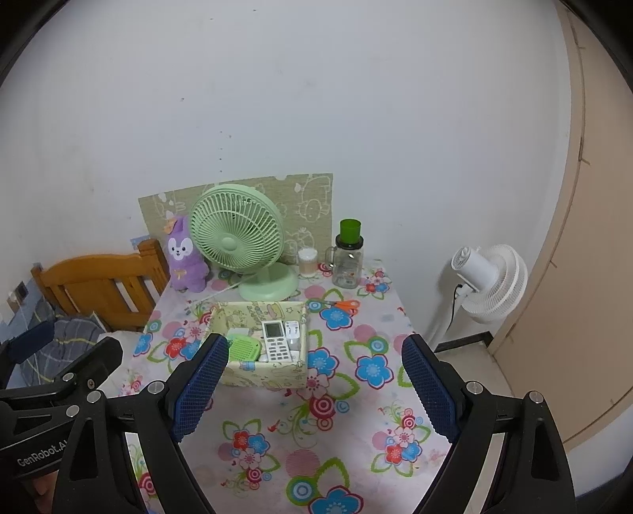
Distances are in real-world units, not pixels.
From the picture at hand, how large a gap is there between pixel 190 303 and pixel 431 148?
0.838m

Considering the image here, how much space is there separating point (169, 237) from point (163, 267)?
0.468 ft

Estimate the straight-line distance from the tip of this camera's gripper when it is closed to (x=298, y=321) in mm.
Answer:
399

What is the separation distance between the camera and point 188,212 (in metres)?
0.644

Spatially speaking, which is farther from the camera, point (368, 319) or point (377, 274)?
point (377, 274)

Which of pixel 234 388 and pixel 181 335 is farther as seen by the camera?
pixel 181 335

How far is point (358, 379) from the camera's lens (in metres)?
0.452

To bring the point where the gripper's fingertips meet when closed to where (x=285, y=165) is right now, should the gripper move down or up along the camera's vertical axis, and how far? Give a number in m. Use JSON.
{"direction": "up", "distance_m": 0.318}

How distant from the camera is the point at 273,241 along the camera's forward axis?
49.8 cm

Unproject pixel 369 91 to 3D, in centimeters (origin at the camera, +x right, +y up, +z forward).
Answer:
(14.0, 46.3, 49.1)

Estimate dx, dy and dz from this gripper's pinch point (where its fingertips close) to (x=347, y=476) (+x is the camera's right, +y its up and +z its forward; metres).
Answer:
(0.052, -0.303, 0.164)

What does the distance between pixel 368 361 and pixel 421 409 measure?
0.157 metres

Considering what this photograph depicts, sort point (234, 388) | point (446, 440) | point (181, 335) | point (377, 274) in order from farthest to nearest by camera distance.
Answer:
1. point (377, 274)
2. point (181, 335)
3. point (234, 388)
4. point (446, 440)

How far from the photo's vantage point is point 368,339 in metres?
0.533

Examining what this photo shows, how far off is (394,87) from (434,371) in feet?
2.227

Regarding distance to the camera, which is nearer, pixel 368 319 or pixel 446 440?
pixel 446 440

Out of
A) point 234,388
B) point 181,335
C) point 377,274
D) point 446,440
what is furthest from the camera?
point 377,274

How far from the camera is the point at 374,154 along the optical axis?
1.971ft

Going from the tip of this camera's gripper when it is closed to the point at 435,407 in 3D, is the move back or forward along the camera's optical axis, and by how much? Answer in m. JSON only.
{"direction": "back", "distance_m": 0.054}

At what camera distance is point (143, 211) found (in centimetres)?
61.6

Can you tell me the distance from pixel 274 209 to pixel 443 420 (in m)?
0.447

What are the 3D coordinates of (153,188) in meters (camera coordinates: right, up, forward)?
(-0.480, 0.246, 0.581)

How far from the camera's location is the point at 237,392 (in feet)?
1.401

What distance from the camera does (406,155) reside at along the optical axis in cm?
60.5

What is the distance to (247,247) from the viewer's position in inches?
19.07

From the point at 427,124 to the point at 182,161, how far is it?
697 millimetres

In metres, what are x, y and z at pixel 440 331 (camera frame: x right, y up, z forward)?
(0.505, -0.246, 0.866)
